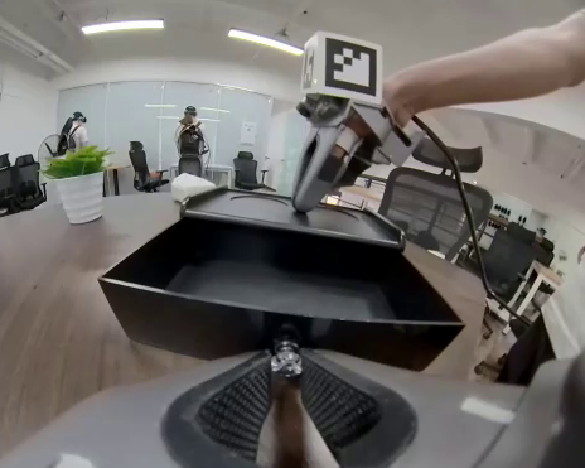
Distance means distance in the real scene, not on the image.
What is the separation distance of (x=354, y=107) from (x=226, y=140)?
4075 millimetres

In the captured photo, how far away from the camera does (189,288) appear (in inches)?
6.40

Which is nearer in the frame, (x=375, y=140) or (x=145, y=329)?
(x=145, y=329)

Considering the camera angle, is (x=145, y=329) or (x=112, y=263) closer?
(x=145, y=329)

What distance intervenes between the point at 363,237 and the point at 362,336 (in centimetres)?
10.5

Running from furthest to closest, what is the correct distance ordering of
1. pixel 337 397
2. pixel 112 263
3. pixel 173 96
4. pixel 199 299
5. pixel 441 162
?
1. pixel 173 96
2. pixel 441 162
3. pixel 112 263
4. pixel 199 299
5. pixel 337 397

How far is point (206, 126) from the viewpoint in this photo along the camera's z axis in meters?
3.273

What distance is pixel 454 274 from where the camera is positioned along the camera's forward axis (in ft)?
1.067

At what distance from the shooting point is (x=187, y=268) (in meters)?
0.190

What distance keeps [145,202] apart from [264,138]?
4.043m

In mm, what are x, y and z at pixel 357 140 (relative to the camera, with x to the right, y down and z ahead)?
(69, -101, 194)

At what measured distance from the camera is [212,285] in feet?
0.568

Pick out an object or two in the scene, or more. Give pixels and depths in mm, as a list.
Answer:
- small knob [285, 358]: 99 mm

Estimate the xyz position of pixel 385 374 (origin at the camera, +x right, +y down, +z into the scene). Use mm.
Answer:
(39, 55, 61)

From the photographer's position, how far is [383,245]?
19.1 centimetres

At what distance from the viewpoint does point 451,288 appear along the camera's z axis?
26.8 centimetres

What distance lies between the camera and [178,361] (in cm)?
10.7

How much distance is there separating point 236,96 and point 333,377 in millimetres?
4463
